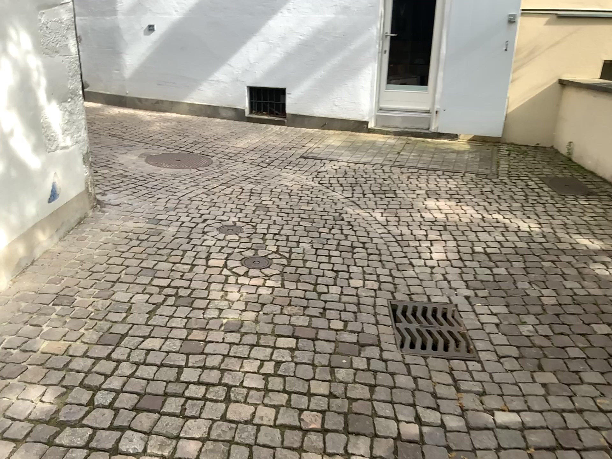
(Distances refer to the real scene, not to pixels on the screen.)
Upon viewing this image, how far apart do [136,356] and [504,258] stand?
2.52 m

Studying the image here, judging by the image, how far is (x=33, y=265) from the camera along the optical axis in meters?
3.09

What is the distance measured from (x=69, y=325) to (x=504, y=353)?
2.16 metres

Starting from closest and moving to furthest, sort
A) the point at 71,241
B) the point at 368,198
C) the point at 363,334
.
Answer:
1. the point at 363,334
2. the point at 71,241
3. the point at 368,198

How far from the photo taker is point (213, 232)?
12.5 feet

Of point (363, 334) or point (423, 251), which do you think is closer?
point (363, 334)

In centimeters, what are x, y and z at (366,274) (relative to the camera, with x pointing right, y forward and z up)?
(42, 328, -29)

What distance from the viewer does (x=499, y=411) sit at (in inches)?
83.3

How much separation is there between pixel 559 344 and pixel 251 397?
1.60m

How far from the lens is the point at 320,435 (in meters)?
1.94

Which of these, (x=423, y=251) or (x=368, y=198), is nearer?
(x=423, y=251)

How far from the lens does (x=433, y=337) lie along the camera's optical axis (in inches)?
104

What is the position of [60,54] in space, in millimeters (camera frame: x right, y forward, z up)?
(-1567, 3311, 1136)

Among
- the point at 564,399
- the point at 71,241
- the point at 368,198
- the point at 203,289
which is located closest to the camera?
the point at 564,399

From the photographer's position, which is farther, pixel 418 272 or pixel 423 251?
pixel 423 251

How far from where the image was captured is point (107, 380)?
7.09ft

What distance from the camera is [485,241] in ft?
12.5

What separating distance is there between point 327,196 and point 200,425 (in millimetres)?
3063

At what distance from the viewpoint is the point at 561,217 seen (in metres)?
4.27

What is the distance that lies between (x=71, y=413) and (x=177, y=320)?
2.48 feet

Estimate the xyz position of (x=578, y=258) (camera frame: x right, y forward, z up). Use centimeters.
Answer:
(193, 354, -20)

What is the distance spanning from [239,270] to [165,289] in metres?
0.50

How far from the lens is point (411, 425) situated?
79.4 inches
